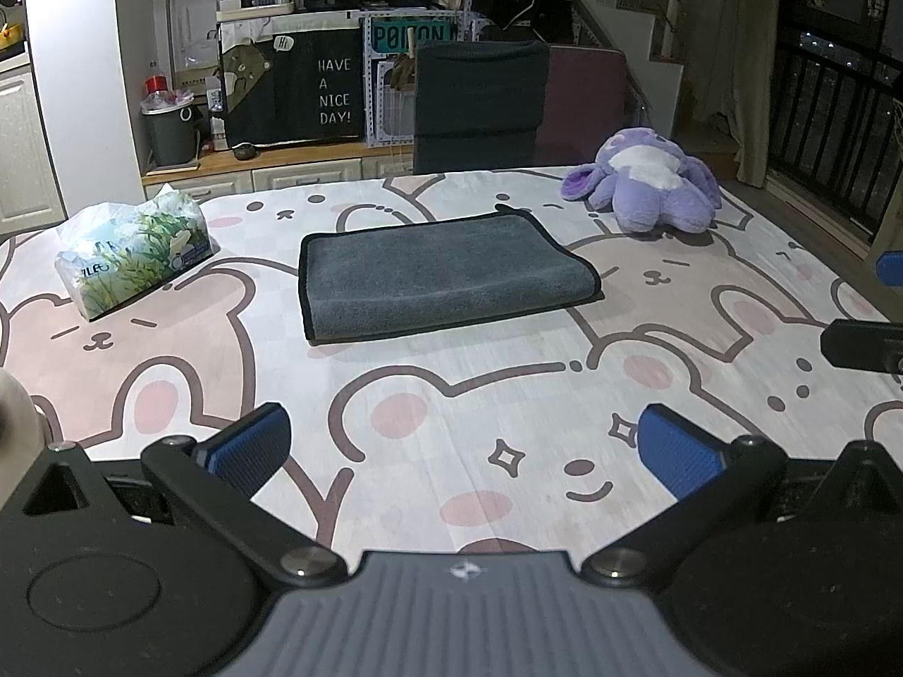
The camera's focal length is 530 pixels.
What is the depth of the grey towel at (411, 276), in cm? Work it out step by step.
True size ≈ 30.2 cm
Edge pixels: (300, 292), (573, 254)
Size in the image = √((573 − 300)² + (292 − 254)²) = 276 px
Depth = focal length × true size ÷ size in the image = 530 × 30.2 ÷ 276 = 58.0 cm
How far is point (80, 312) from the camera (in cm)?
47.5
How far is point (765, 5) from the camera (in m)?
2.41
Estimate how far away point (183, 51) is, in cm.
213.2
